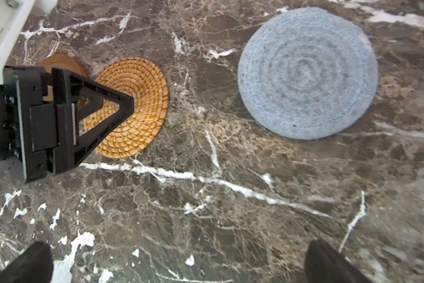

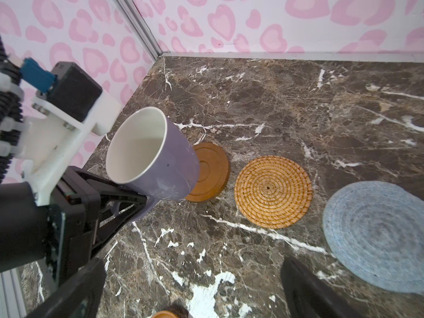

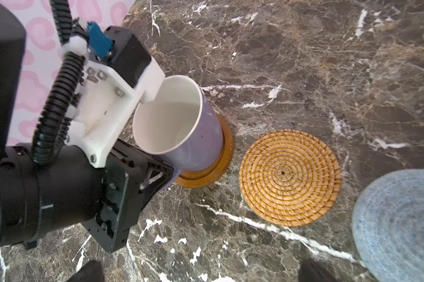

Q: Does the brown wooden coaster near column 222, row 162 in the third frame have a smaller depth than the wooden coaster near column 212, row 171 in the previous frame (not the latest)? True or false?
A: true
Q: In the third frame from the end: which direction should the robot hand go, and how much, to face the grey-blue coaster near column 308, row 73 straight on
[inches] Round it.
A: 4 right and 0 up
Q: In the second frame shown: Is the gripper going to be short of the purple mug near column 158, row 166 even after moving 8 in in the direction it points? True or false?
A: false
